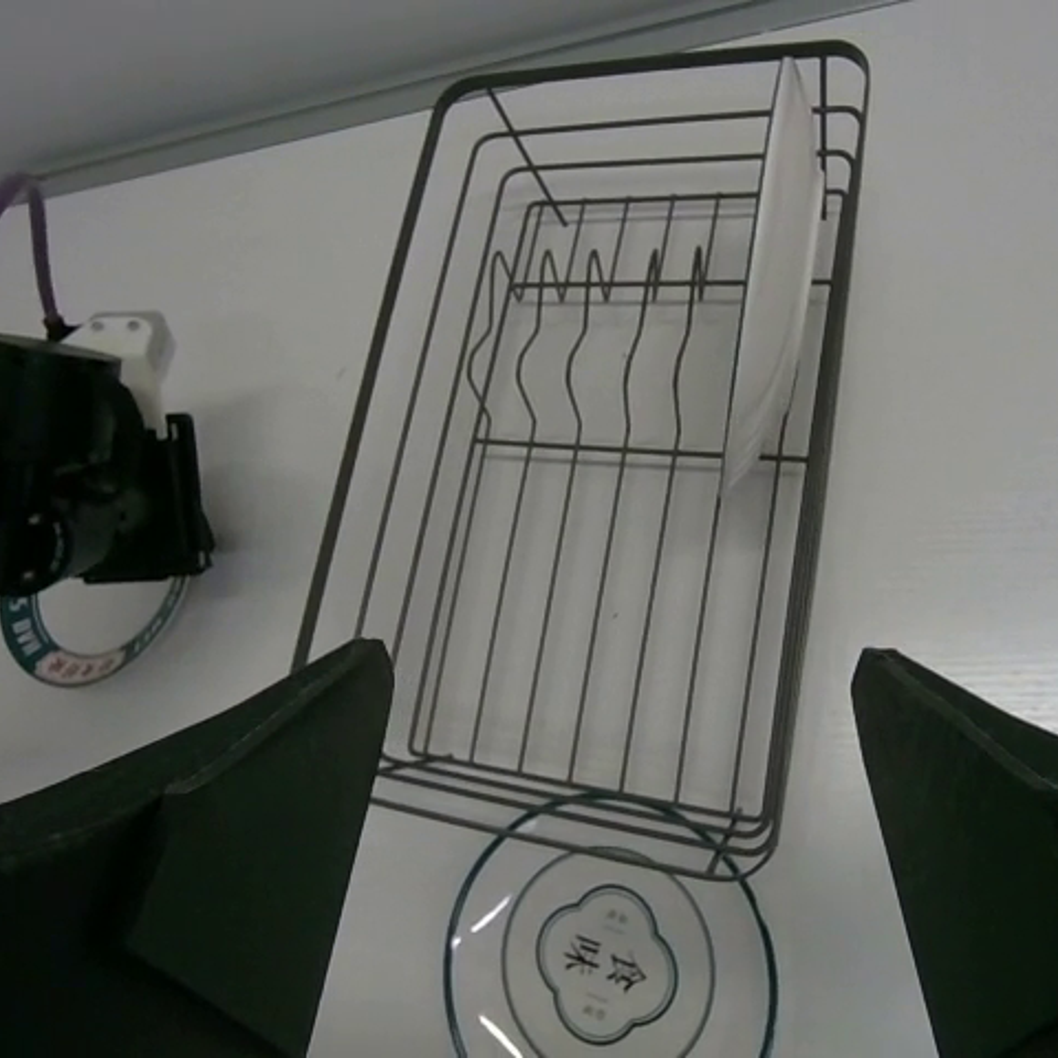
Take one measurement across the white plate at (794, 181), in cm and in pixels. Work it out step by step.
True span ~ 15.7 cm
Edges: (755, 463), (805, 94)
Apparent span = sqrt((805 - 755)**2 + (463 - 94)**2) = 372 px
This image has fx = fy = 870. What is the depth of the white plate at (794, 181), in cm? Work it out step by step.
Distance = focal length * true span / apparent span = 870 * 15.7 / 372 = 36.7 cm
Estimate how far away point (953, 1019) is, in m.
0.105
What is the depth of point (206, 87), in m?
0.718
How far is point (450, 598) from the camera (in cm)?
54.2
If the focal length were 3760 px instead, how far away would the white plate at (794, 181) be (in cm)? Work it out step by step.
Distance = focal length * true span / apparent span = 3760 * 15.7 / 372 = 158.7 cm
